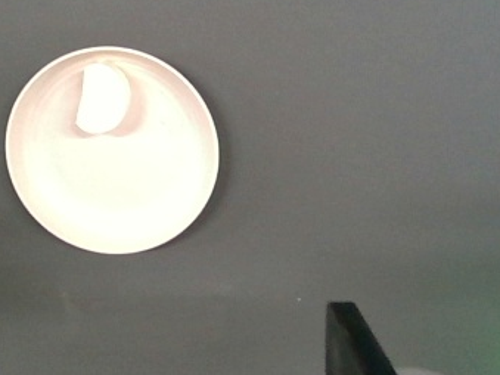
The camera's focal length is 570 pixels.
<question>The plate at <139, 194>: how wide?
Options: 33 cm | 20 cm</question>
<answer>20 cm</answer>
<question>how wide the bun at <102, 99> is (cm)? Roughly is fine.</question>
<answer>4 cm</answer>
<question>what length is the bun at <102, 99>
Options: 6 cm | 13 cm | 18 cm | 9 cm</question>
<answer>6 cm</answer>
